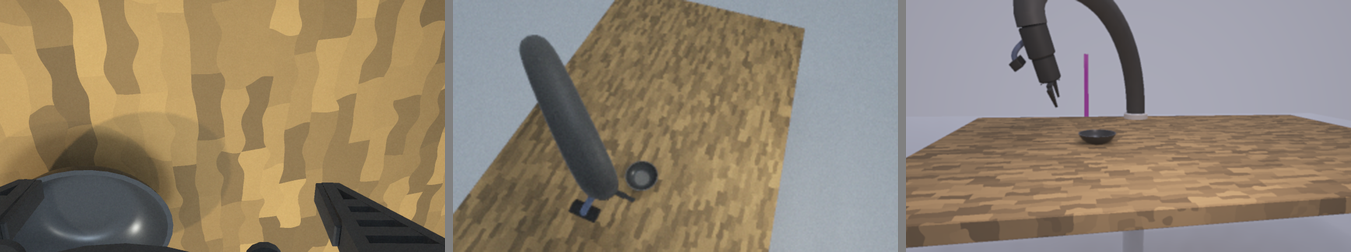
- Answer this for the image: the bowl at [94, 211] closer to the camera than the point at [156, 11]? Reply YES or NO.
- NO
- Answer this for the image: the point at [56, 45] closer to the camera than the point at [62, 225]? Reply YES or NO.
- YES
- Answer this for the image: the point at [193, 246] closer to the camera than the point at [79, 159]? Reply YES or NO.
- NO
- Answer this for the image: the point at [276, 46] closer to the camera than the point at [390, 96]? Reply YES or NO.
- YES
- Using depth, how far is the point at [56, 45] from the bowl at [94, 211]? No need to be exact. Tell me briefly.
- I get 11 centimeters.
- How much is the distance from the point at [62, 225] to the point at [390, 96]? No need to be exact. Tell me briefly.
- approx 21 centimeters
